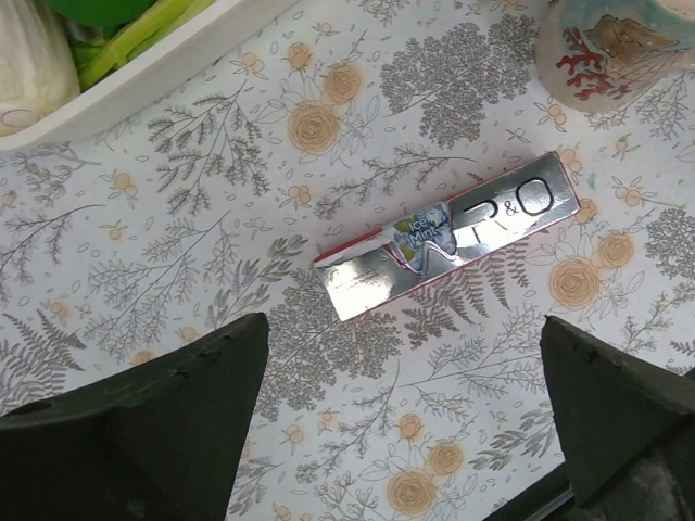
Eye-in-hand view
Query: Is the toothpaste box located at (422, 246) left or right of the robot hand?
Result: Right
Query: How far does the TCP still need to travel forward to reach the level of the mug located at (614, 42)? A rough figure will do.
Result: 18 centimeters
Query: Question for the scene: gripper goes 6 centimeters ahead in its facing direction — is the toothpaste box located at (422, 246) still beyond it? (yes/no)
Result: Yes
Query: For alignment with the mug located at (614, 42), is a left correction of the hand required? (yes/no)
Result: No
